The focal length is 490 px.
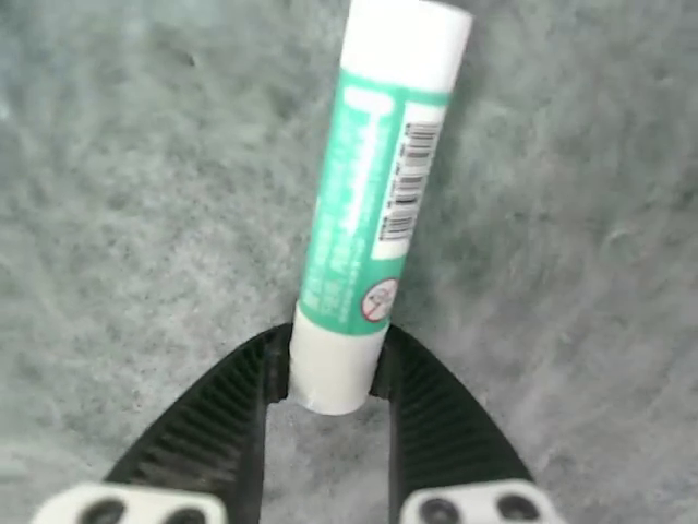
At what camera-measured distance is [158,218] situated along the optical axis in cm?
11.3

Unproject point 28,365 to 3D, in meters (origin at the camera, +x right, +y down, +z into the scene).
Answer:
(-0.086, 0.027, 0.129)

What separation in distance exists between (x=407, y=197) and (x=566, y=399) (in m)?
0.080

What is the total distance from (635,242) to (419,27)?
0.074 meters

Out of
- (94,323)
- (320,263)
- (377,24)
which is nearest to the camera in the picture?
(377,24)

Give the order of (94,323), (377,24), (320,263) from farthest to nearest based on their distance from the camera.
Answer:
(94,323), (320,263), (377,24)

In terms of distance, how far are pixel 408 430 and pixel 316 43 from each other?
78 millimetres

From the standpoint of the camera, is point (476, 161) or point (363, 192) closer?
point (363, 192)

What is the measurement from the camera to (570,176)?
109 millimetres

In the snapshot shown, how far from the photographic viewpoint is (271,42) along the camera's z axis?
9.9 cm

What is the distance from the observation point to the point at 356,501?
14.7 centimetres

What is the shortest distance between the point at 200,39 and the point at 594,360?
12.0 centimetres

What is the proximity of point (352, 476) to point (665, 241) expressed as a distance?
103 millimetres

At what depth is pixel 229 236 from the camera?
0.115m

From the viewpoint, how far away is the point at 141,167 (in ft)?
0.356

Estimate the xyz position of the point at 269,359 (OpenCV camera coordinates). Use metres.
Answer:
(-0.020, 0.022, 0.111)

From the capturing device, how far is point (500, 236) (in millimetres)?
114

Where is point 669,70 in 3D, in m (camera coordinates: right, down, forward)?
(0.063, -0.039, 0.101)

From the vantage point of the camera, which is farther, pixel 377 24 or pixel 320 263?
pixel 320 263

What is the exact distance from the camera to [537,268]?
11.8 centimetres

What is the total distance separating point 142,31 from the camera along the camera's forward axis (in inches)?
3.86

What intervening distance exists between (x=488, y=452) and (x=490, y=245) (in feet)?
0.157
